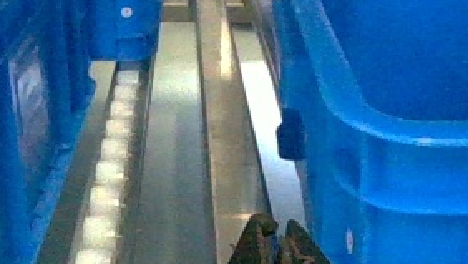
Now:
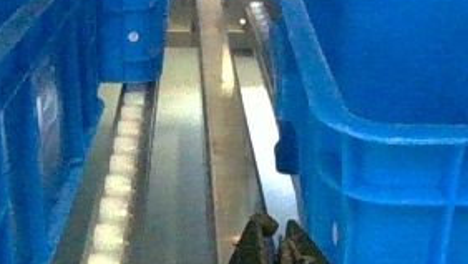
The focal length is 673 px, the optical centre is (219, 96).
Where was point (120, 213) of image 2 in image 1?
[111, 203]
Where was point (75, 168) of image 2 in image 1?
[63, 155]
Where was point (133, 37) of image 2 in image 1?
[126, 12]
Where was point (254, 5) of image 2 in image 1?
out of view
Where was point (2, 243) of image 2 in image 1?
out of view
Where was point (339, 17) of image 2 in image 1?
out of view
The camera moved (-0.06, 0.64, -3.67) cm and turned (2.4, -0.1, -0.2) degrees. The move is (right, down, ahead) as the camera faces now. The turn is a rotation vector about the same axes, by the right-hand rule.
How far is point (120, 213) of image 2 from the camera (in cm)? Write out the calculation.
Same point in image 1: (111, 203)
Lens distortion: small
Corrected for the turn = (111, 203) rotated by (-2.4, 0.1, 0.2) degrees = (111, 232)
Parallax in y = 232 - 213 = 19 px
Pixels from centre = 232 - 96 = 136 px
Depth = (focal length · move down - pixels from centre · move ahead) / parallax = (673 · 0.64 - 136 · (-3.67)) / 19 = (430.72 - (-499.12)) / 19 = 929.84 / 19 = 48.9 cm
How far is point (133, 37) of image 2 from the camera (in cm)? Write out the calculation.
Same point in image 1: (126, 12)
Lens distortion: small
Corrected for the turn = (126, 12) rotated by (-2.4, 0.1, 0.2) degrees = (128, 40)
Parallax in x = 128 - 133 = -5 px, too small to triangulate
Depth by eye ≈ 69.4 cm
